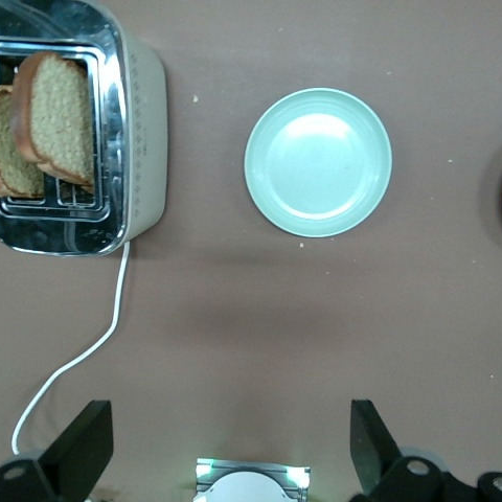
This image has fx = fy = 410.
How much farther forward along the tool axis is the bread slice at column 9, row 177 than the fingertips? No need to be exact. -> 0.23 m
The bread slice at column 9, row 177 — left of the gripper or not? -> yes
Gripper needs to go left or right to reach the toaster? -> left
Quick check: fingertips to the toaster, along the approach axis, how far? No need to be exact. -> 0.26 m
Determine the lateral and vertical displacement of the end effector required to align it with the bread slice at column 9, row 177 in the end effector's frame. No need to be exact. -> left: 0.23 m, then up: 0.12 m
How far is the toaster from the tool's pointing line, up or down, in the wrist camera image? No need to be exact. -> up: 0.07 m
